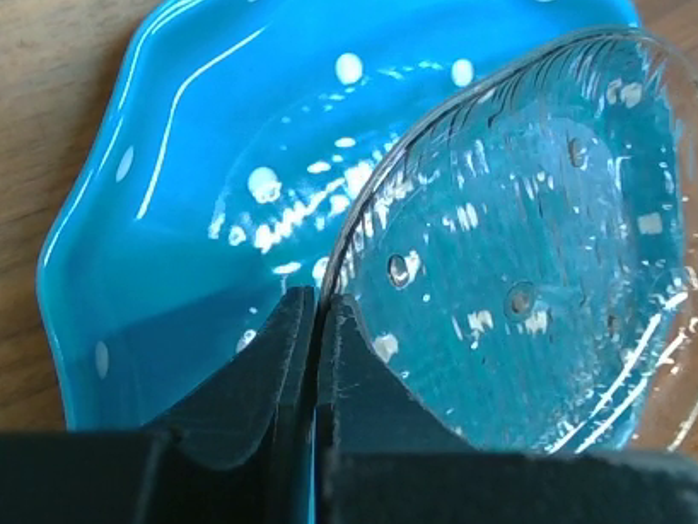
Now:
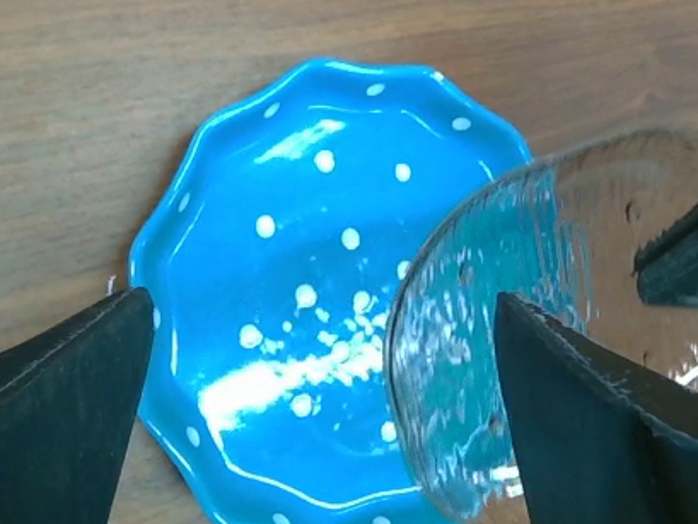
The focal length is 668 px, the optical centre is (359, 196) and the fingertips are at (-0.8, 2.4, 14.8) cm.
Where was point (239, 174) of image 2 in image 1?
[215, 101]
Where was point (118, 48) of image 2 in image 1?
out of view
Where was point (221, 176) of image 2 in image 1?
[184, 109]
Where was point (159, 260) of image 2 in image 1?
[95, 257]
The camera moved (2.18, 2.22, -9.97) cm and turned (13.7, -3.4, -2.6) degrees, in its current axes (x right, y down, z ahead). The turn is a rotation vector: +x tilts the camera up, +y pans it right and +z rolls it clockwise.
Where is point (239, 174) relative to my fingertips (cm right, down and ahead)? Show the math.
Same point in image 1: (215, 101)
Lens distortion: small
Corrected for the turn = (215, 101) rotated by (-13.7, 3.4, 2.6) degrees = (258, 256)
Shift in y = 256 − 174 = 82 px
Pixels from centre = 256 − 196 = 60 px
Depth = (focal length × move down − pixels from centre × move ahead) / shift = (668 × 2.22 − 60 × (-9.97)) / 82 = (1482.96 − (-598.2)) / 82 = 2081.16 / 82 = 25.4 cm
Right of the camera = (x − centre x) × depth / focal length = (239 − 359) × 25.4 / 668 = -4.6 cm
Down from the camera = (y − centre y) × depth / focal length = (174 − 196) × 25.4 / 668 = -0.8 cm
From the fingertips = (right, down, depth) − fingertips = (-4.6, -0.8, 25.4) − (-0.8, 2.4, 14.8) = (-3.8, -3.2, 10.6) cm
Is that point where the fingertips would close? no
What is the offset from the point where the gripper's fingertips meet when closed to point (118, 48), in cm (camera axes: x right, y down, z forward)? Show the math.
Same point in image 1: out of view, so can't triangulate
Depth by eye ≈ 24.7 cm
Right of the camera = (x − centre x) × depth / focal length = (118 − 359) × 24.7 / 668 = -8.9 cm
Down from the camera = (y − centre y) × depth / focal length = (48 − 196) × 24.7 / 668 = -5.5 cm
From the fingertips = (right, down, depth) − fingertips = (-8.9, -5.5, 24.7) − (-0.8, 2.4, 14.8) = (-8.1, -7.9, 9.9) cm
Is that point where the fingertips would close? no
